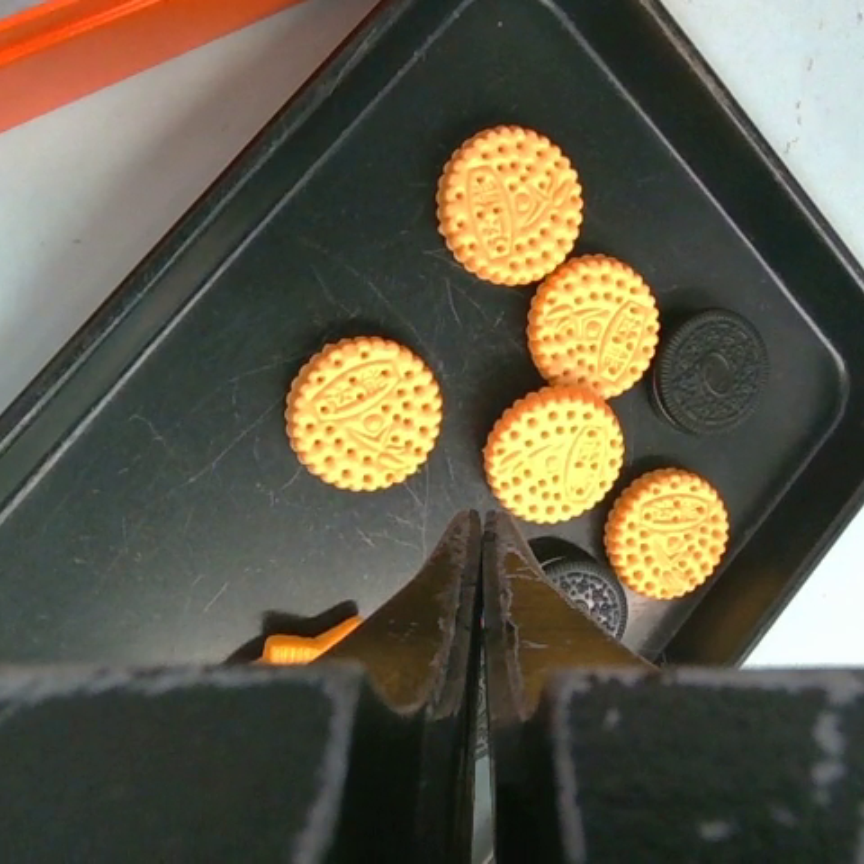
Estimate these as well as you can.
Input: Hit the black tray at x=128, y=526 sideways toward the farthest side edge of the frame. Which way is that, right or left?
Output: Right.
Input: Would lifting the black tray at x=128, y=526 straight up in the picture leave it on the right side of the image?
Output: No.
